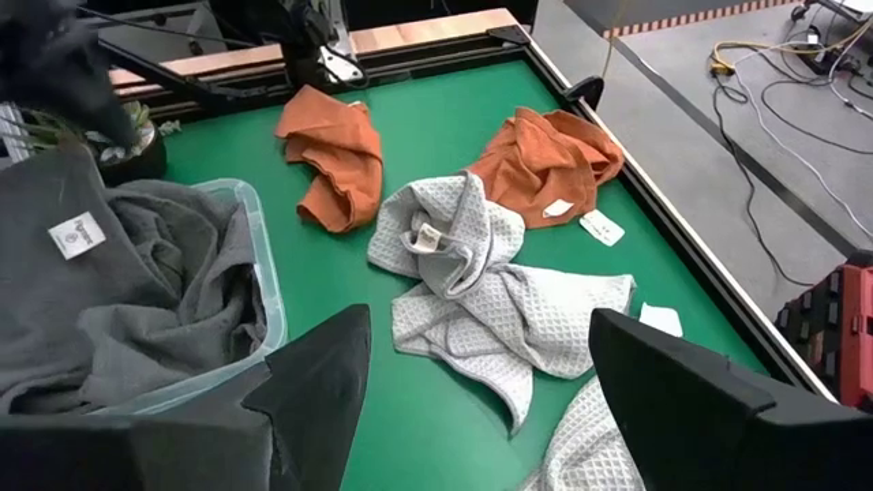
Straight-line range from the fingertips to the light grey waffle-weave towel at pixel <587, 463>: 0.318 m.
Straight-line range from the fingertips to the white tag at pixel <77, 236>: 0.355 m.
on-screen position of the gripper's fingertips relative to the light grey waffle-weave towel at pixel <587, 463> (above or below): Above.
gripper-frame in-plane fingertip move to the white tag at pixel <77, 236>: Left 0.281 m and down 0.051 m.
